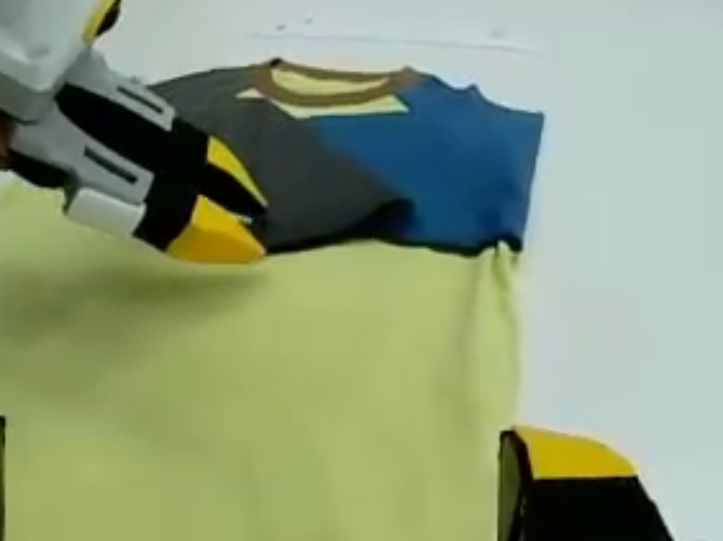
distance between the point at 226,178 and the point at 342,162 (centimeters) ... 8.5
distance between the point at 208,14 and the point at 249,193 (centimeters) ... 44.6
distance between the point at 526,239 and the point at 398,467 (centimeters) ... 14.3
